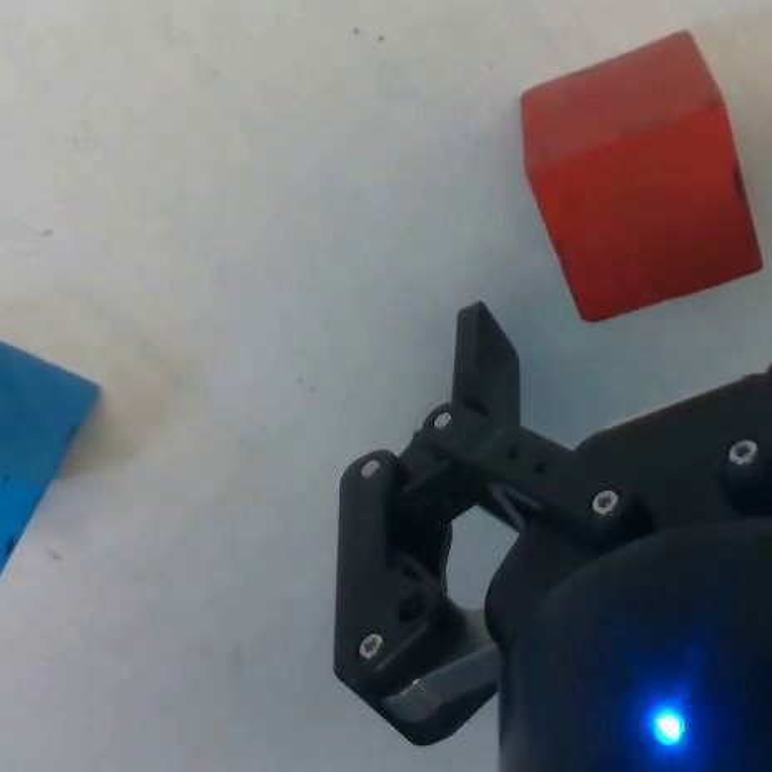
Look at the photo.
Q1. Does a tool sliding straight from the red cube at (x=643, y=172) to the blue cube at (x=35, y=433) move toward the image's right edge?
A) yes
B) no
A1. B) no

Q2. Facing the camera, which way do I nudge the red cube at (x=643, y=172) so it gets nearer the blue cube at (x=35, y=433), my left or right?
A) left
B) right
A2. B) right

